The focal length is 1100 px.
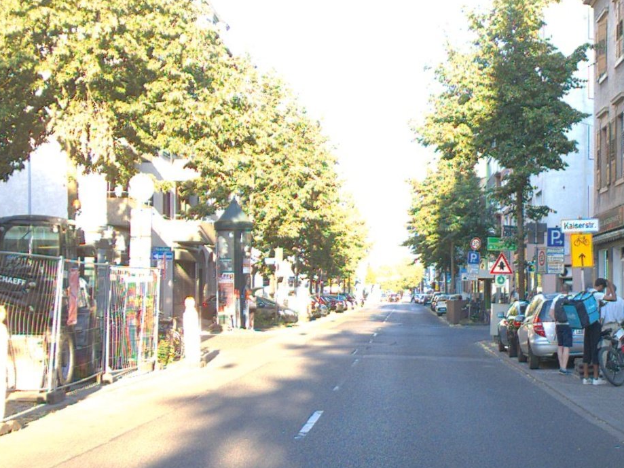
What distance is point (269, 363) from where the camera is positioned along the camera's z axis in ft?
83.7

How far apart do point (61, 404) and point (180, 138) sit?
978cm

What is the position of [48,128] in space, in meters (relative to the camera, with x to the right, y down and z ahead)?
(-5.55, -2.11, 24.13)

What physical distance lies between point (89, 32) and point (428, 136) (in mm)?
12853

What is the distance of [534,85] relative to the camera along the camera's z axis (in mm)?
33026

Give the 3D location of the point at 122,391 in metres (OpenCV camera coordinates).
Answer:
(-3.16, 2.52, 18.71)

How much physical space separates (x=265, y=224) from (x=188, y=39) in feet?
92.0

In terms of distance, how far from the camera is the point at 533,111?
1301 inches

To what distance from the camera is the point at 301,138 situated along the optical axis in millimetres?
51718

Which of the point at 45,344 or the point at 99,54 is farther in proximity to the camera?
the point at 99,54

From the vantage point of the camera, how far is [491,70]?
32.7 m

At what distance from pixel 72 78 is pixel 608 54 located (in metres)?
21.3

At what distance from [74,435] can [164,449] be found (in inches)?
75.2

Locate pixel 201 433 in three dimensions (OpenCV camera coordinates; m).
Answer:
(-1.25, 2.15, 12.52)

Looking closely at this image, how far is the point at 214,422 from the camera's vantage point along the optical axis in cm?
1346

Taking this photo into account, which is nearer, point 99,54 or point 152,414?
point 152,414

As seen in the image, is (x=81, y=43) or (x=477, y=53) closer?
(x=81, y=43)

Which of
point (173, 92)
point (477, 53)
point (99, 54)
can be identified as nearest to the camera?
point (99, 54)

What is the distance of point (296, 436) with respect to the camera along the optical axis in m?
11.9

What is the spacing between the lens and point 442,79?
3384cm

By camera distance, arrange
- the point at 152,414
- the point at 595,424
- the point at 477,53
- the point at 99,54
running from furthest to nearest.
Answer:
the point at 477,53 > the point at 99,54 > the point at 152,414 > the point at 595,424

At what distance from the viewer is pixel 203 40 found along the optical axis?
2448 centimetres

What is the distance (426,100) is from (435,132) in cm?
124
